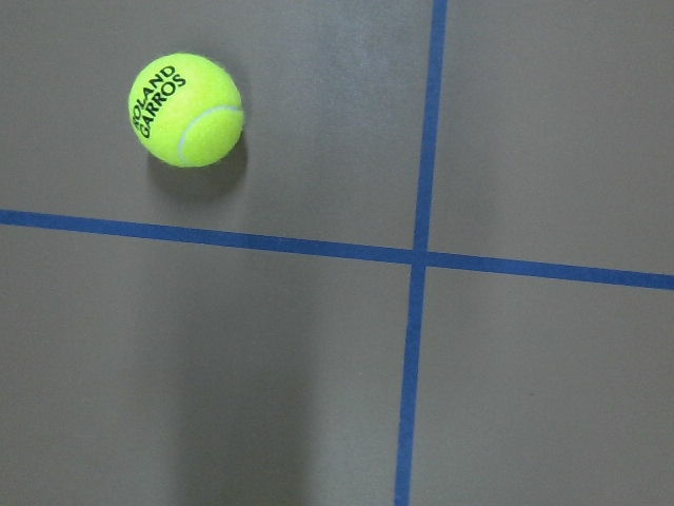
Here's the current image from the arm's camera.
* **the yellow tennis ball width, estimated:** 6.5 cm
